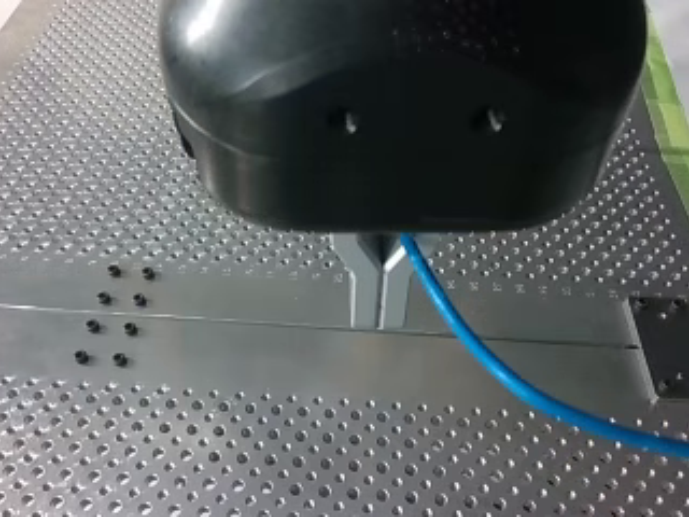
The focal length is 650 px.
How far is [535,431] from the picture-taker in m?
0.484

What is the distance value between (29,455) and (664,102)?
0.745 m

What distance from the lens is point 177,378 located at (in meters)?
0.504

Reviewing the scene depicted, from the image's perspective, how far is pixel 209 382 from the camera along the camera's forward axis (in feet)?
1.646

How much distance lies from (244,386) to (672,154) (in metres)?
0.520

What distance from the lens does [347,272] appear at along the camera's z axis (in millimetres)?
583

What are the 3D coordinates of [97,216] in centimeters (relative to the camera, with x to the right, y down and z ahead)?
(-23.4, -4.0, 61.8)

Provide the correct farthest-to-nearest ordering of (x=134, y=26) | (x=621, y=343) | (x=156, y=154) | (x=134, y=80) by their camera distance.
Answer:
1. (x=134, y=26)
2. (x=134, y=80)
3. (x=156, y=154)
4. (x=621, y=343)

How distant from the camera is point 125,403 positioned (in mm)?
486

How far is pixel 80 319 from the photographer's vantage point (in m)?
0.537

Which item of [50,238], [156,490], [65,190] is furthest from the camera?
[65,190]

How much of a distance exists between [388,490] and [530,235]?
289 mm

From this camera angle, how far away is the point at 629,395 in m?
0.509

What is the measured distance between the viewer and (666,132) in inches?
28.97

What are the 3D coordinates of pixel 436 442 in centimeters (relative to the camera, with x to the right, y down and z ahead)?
(6.7, 13.5, 47.8)

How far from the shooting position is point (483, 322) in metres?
0.551

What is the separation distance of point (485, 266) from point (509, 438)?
6.63 inches

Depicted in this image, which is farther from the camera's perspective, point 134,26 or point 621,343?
point 134,26

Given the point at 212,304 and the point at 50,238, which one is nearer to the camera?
the point at 212,304

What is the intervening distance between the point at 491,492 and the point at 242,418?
0.186 m

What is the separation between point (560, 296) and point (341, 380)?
0.211m

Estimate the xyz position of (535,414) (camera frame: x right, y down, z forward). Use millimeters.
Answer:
(144, 118, 495)
